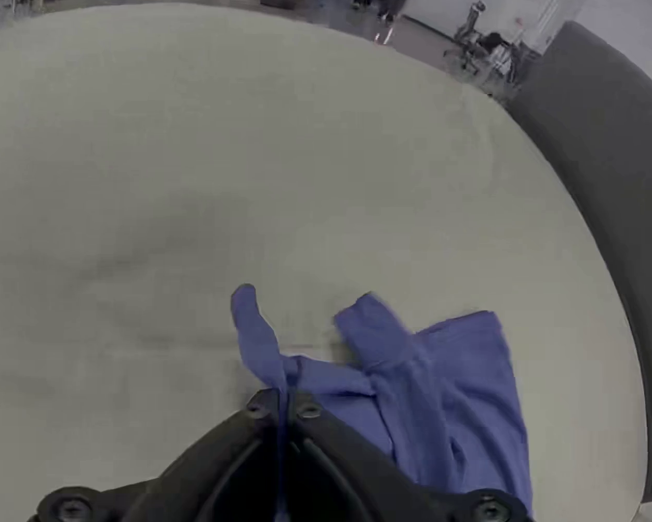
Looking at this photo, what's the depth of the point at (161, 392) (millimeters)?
168 mm.
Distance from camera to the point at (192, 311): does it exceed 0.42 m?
No.
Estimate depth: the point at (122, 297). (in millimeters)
187 mm.
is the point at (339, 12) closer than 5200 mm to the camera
Yes.
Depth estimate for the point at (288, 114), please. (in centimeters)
37.5 cm.
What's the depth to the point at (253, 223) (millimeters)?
263 mm.
